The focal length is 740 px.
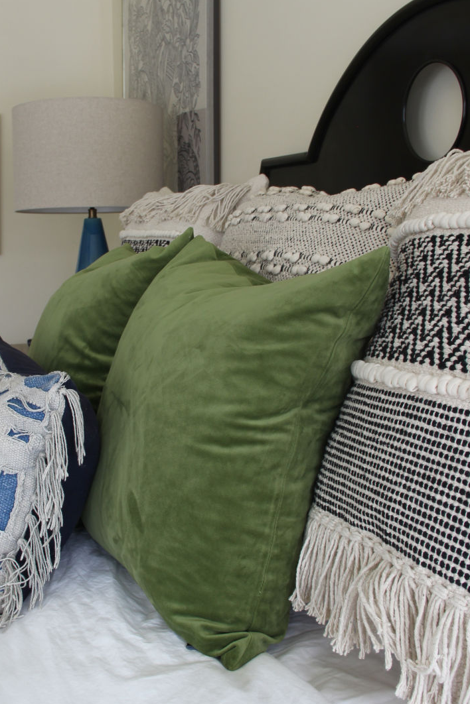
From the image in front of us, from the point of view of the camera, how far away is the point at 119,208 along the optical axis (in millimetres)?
2325

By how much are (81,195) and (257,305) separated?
5.34 ft

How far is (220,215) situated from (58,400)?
622 mm

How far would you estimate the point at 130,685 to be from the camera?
26.3 inches

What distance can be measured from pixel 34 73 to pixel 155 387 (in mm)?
2634

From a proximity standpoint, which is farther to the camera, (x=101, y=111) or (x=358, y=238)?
(x=101, y=111)

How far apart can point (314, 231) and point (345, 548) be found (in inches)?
18.8

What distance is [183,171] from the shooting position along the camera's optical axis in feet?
7.67

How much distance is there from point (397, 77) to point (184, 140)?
3.85ft

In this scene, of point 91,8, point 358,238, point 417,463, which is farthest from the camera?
point 91,8

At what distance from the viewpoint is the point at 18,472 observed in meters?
0.77

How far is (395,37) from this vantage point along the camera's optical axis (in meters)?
1.22

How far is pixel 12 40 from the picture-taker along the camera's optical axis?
2.97m

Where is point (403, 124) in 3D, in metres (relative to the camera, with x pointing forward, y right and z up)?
(1.21, 0.27, 0.37)

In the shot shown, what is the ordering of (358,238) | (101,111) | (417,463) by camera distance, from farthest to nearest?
(101,111) → (358,238) → (417,463)

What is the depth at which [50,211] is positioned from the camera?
2354 millimetres

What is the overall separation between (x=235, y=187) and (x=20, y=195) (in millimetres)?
1196

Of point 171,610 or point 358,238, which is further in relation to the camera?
point 358,238

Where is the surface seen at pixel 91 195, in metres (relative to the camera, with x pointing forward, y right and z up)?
(2.20, -0.43, 0.47)

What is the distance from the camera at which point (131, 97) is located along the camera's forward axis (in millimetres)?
2788

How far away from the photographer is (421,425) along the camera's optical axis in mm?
611

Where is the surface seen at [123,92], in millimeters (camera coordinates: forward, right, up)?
(2968, -450, 1043)

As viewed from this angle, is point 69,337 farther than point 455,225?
Yes
